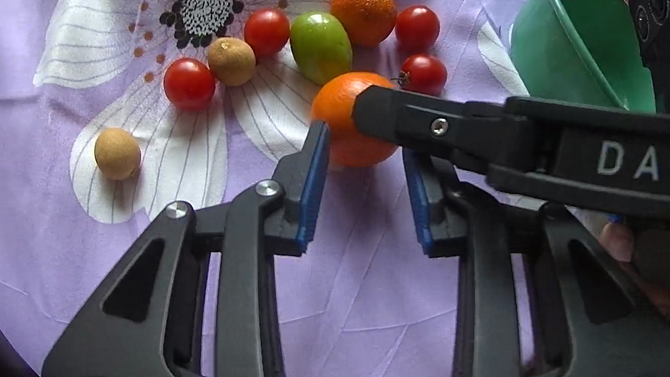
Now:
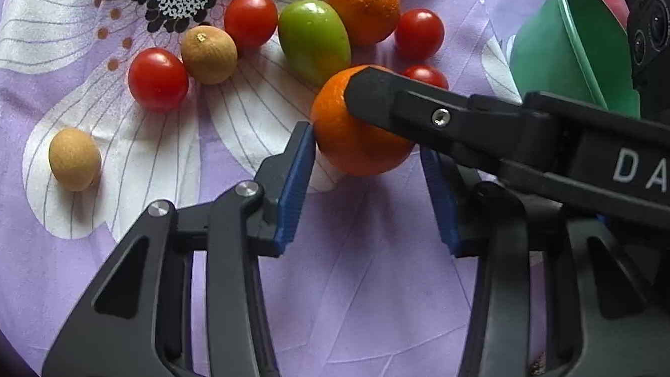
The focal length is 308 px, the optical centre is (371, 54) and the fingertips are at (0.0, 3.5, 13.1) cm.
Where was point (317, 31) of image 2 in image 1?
[319, 39]
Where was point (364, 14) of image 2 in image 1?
[365, 21]
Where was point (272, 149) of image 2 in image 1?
[289, 136]
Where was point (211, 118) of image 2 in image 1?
[235, 114]
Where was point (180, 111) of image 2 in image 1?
[209, 109]
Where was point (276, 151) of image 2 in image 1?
[293, 141]
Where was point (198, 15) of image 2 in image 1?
[219, 31]
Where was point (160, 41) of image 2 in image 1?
[189, 54]
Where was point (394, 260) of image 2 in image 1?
[399, 241]
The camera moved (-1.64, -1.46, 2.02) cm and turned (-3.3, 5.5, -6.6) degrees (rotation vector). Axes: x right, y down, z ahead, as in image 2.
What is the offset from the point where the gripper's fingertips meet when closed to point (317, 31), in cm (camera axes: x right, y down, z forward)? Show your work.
Same point in image 1: (319, 39)
Lens distortion: small
Without the rotation = (319, 39) rotated by (3.3, -5.5, 6.6) degrees = (291, 13)
Disparity in x = 291 - 317 = -26 px
Pixels from centre = 291 - 371 = -80 px
Depth = (focal length × move right - pixels from centre × move ahead) / disparity = (308 × (-1.64) - (-80) × 2.02) / (-26) = (-505.12 - (-161.6)) / (-26) = -343.52 / (-26) = 13.2 cm
Right of the camera = (x - centre x) × depth / focal length = (317 - 371) × 13.2 / 308 = -2.3 cm
Down from the camera = (y - centre y) × depth / focal length = (31 - 54) × 13.2 / 308 = -1.0 cm
Offset = (right, down, depth) - fingertips = (-2.3, -1.0, 13.2) - (0.0, 3.5, 13.1) = (-2.3, -4.5, 0.1) cm
Is that point where the fingertips would close? no
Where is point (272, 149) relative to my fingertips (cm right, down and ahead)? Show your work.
Same point in image 1: (289, 136)
Lens distortion: small
Without the rotation = (289, 136) rotated by (3.3, -5.5, 6.6) degrees = (250, 108)
Disparity in y = 108 - 149 = -41 px
Pixels from centre = 108 - 54 = 54 px
Depth = (focal length × move down - pixels from centre × move ahead) / disparity = (308 × (-1.46) - 54 × 2.02) / (-41) = (-449.68 - 109.08) / (-41) = -558.76 / (-41) = 13.6 cm
Right of the camera ≈ -4.7 cm
Down from the camera ≈ 4.5 cm
Offset = (right, down, depth) - fingertips = (-4.7, 4.5, 13.6) - (0.0, 3.5, 13.1) = (-4.7, 1.0, 0.5) cm
Is that point where the fingertips would close? maybe
